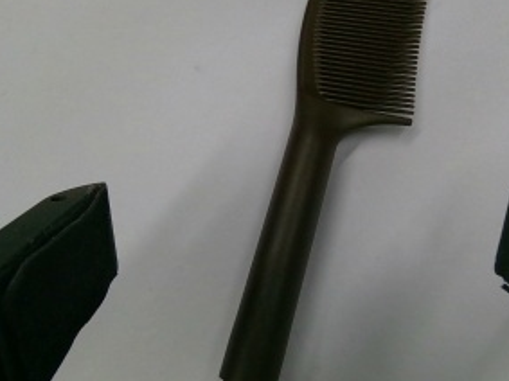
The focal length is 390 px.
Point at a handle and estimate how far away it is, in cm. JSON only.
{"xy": [254, 360], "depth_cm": 12.2}
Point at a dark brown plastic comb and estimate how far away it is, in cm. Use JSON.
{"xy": [364, 15], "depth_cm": 16.8}
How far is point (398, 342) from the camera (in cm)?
13.1
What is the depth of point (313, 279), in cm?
14.4
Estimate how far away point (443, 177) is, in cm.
14.5
